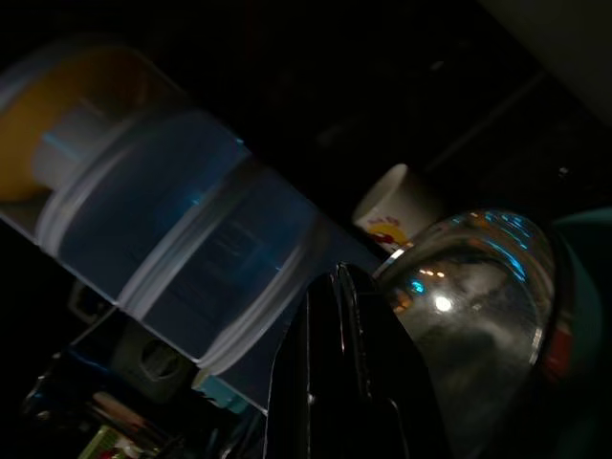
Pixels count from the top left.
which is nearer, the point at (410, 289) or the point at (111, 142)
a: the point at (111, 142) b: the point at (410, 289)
b: the point at (410, 289)
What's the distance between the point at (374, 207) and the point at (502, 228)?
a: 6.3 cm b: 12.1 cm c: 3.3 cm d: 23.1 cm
d: 23.1 cm
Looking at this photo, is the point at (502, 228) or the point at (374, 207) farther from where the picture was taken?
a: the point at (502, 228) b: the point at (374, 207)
b: the point at (374, 207)
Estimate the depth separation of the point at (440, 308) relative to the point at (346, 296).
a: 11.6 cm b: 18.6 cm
a: 11.6 cm
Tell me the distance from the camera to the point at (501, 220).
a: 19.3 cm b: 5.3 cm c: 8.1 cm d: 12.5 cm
a: 19.3 cm
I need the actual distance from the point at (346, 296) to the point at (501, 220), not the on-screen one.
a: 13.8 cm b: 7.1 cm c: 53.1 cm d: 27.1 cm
a: 13.8 cm
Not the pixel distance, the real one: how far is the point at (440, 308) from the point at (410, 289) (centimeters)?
2.6 cm
